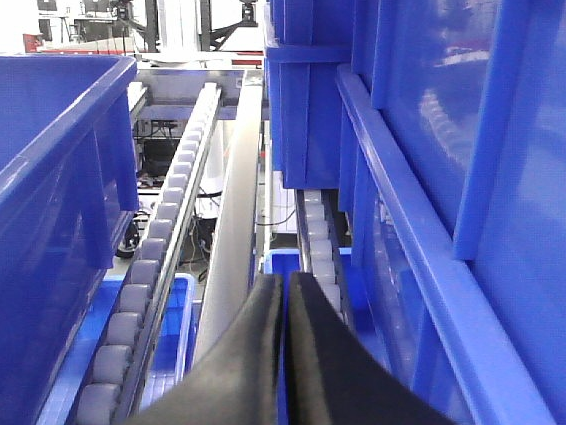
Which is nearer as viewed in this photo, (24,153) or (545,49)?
(545,49)

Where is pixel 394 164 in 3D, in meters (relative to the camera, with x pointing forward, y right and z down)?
(0.310, 0.070, -0.030)

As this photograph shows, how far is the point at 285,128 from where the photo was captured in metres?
0.558

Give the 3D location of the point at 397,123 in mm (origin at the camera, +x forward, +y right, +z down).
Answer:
(347, 81, -63)

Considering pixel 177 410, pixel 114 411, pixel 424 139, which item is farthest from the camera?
pixel 114 411

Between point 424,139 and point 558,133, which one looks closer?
point 558,133

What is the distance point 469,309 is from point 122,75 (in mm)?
375

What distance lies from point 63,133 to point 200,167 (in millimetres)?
387

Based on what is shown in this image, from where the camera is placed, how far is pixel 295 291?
109mm

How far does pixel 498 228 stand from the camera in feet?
0.640

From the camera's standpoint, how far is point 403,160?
12.43 inches

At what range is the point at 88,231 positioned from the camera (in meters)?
0.415

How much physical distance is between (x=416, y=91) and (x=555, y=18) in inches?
5.99

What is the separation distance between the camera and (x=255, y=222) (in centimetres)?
52.5

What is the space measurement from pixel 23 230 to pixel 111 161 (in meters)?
0.192

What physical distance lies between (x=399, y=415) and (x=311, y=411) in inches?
0.45

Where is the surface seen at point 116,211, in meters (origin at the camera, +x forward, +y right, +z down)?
(0.510, -0.170, -0.001)

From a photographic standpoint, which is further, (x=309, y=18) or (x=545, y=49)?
(x=309, y=18)

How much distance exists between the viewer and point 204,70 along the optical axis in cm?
102.0

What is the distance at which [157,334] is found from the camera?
441 mm

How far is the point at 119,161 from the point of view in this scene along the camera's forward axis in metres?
0.491

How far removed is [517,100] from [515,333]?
0.280 feet

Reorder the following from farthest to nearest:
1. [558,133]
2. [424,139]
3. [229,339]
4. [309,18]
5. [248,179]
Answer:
[248,179]
[309,18]
[424,139]
[558,133]
[229,339]
